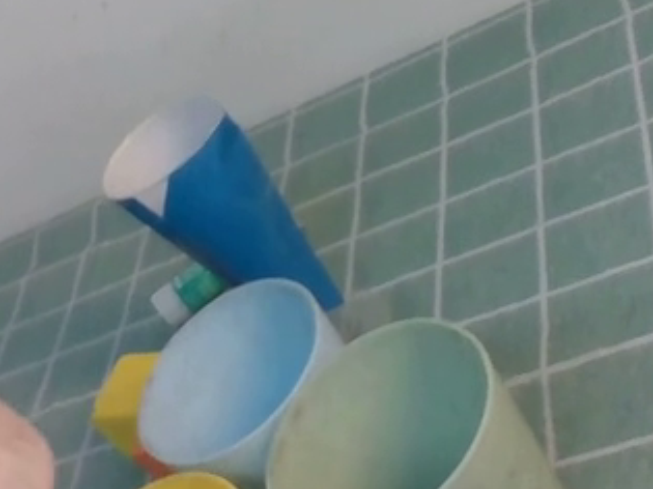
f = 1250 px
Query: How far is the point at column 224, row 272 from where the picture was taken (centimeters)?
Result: 48 cm.
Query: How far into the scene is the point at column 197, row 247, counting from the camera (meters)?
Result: 0.46 m.
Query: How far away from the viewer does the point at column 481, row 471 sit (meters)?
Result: 0.32 m.
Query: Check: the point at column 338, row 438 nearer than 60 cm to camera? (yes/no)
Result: Yes.
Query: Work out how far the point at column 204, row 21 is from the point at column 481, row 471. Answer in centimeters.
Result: 36 cm.
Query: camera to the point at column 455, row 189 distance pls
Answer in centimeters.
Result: 52 cm.
